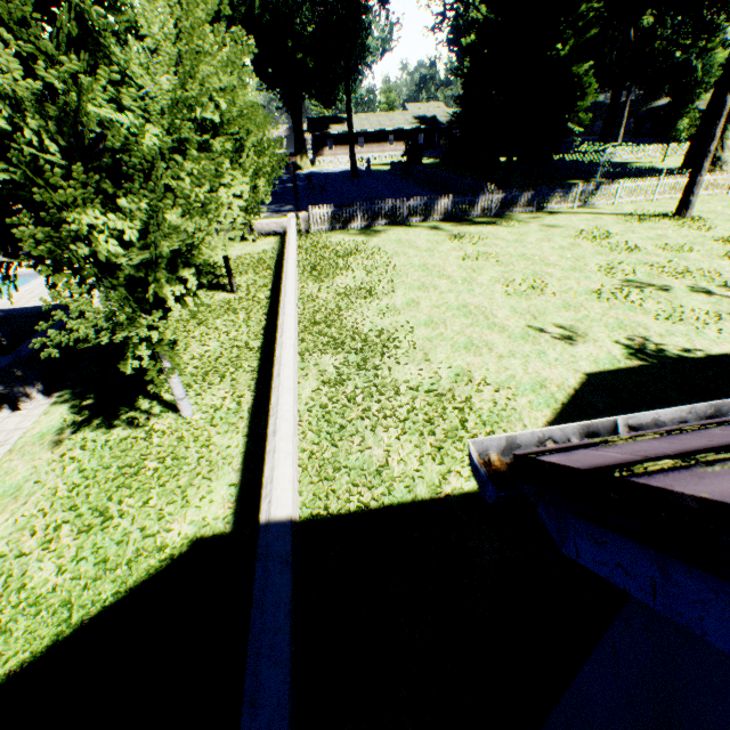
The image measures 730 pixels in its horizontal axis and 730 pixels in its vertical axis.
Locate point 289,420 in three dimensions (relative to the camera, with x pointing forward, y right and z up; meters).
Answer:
(5.58, -1.16, -0.85)

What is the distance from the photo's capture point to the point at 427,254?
15.1 meters

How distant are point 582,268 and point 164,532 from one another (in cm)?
1411

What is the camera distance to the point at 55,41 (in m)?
3.80

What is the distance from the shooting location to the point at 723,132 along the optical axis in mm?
26047

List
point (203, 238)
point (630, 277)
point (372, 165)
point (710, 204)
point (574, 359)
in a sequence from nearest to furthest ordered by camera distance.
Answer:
point (203, 238) < point (574, 359) < point (630, 277) < point (710, 204) < point (372, 165)

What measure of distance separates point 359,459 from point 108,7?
6.52 meters

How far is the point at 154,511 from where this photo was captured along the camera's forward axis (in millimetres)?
5266

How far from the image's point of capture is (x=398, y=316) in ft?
33.8

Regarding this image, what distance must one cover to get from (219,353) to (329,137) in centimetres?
6104

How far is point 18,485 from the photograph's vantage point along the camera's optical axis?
5.82m

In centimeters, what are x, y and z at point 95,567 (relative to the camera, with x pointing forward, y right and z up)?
(461, -341, -256)

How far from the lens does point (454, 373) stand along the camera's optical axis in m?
7.79

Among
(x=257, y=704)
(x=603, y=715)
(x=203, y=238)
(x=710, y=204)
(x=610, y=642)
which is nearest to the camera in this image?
(x=610, y=642)

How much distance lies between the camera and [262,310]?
36.5ft

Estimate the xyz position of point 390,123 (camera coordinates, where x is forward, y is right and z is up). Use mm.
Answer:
(59031, 4151, 39016)

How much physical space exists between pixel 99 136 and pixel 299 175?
48504 mm

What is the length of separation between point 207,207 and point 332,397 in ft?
13.0

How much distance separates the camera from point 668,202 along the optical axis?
2125 centimetres

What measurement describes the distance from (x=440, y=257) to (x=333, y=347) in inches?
315

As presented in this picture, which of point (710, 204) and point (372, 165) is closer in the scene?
point (710, 204)

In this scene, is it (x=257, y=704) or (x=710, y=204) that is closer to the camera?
(x=257, y=704)

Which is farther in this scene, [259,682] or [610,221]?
[610,221]
